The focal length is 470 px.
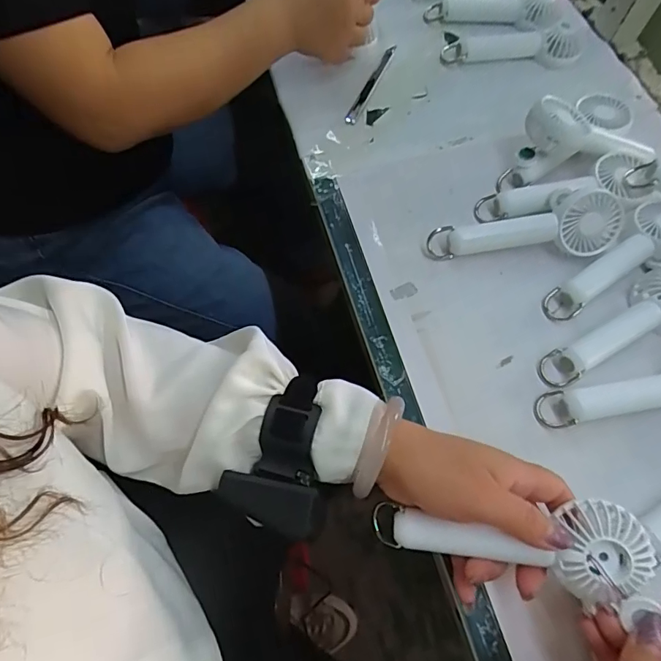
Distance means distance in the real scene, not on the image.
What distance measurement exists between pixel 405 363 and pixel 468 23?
464 mm

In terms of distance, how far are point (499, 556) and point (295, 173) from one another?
2.147 ft

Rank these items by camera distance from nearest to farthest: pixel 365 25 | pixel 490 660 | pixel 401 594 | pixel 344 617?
pixel 490 660, pixel 365 25, pixel 344 617, pixel 401 594

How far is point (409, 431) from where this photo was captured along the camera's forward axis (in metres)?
0.299

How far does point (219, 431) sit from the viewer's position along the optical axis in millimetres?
307

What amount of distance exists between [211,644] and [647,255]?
0.458 meters

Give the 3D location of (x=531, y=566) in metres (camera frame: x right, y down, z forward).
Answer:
(0.124, 0.146, 0.292)

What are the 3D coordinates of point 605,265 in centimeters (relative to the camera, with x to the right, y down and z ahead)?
(24.0, -5.7, 41.3)

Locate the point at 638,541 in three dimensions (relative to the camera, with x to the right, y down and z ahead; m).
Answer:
(0.176, 0.120, 0.269)

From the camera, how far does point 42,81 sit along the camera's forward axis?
0.375 meters

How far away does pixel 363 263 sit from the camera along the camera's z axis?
429mm

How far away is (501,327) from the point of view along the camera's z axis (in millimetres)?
406

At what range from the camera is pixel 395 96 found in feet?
1.718

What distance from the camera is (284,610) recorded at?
20.44 inches

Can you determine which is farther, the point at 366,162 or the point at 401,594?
the point at 401,594

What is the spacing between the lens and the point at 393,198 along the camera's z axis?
45.8 cm

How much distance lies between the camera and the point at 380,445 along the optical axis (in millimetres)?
293

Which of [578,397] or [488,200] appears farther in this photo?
[488,200]

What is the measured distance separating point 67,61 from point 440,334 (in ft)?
1.204

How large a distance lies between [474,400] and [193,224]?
0.496m

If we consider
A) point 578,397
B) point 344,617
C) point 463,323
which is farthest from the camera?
point 344,617

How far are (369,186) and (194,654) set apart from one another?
397mm
